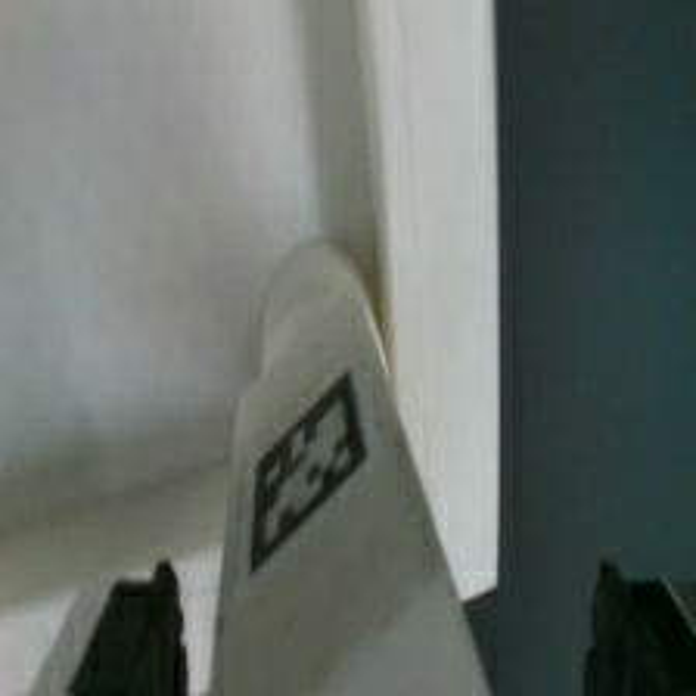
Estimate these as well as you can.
Operator: Where along the depth axis is the point at column 274, row 100, counting from the camera? Tell me briefly.
Robot: Around 13.3 cm.
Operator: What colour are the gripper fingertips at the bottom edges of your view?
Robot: The gripper fingertips are black.
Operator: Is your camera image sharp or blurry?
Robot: The image is rather blurry, with soft edges and little fine detail.
Operator: Out of the point at column 150, row 156 and the spot at column 324, row 498, which one is the farther away? Tell me briefly.
Robot: Looks like the point at column 150, row 156.
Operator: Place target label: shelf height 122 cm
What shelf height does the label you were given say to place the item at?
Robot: The label gives a shelf height of 122 cm.
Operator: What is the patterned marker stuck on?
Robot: The marker is on the long pale object with a rounded end that reaches up from the bottom of the view.
